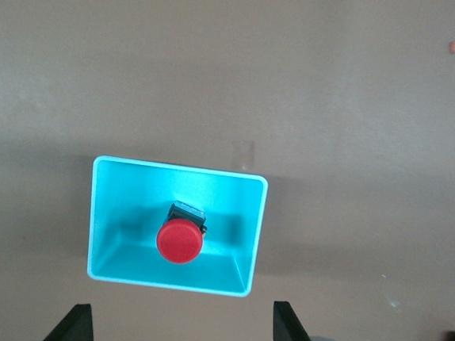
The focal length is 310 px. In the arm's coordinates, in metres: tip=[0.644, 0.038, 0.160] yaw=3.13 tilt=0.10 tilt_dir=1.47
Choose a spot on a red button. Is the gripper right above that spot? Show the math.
Red button: pixel (179, 237)
Going straight down, the gripper lands at: (193, 242)
Error right in the image ~ -0.011 m
Error up in the image ~ 0.005 m
Image right, in the arm's axes = (cos(yaw), sin(yaw)) = (cos(3.13), sin(3.13)) = (-1.000, 0.012)
Image up, in the arm's axes = (-sin(yaw), cos(yaw)) = (-0.012, -1.000)
Move = error right * image right + error up * image up = -0.011 * (-1.000, 0.012) + 0.005 * (-0.012, -1.000) = (0.011, -0.005) m
Goal = tip + move = (0.644, 0.038) + (0.011, -0.005) = (0.655, 0.033) m
Distance to move = sqrt(0.011**2 + (-0.005)**2) = 0.012 m
Lined up (within 0.02 m)? 0.012 < 0.02, so yes
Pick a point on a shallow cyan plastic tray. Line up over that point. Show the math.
Shallow cyan plastic tray: pixel (135, 192)
Going straight down, the gripper lands at: (193, 242)
Error right in the image ~ -0.065 m
Error up in the image ~ 0.032 m
Image right, in the arm's axes = (cos(yaw), sin(yaw)) = (cos(3.13), sin(3.13)) = (-1.000, 0.012)
Image up, in the arm's axes = (-sin(yaw), cos(yaw)) = (-0.012, -1.000)
Move = error right * image right + error up * image up = -0.065 * (-1.000, 0.012) + 0.032 * (-0.012, -1.000) = (0.065, -0.033) m
Goal = tip + move = (0.644, 0.038) + (0.065, -0.033) = (0.709, 0.005) m
Distance to move = sqrt(0.065**2 + (-0.033)**2) = 0.073 m
Lined up before the move (within 0.02 m)? 0.073 >= 0.02, so no
